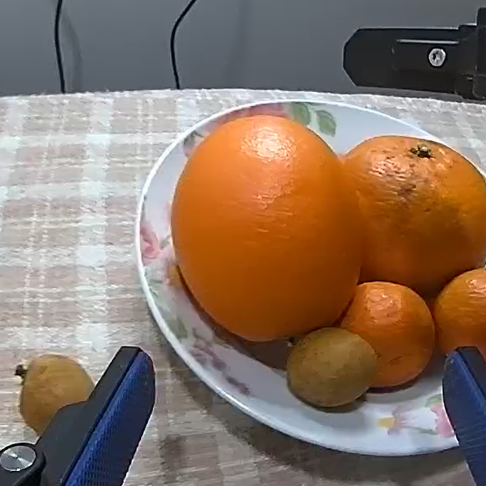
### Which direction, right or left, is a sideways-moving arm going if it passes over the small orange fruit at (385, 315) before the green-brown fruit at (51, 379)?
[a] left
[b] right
a

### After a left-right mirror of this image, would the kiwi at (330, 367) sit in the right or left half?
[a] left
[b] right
a

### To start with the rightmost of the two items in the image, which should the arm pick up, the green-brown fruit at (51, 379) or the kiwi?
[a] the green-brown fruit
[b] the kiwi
b

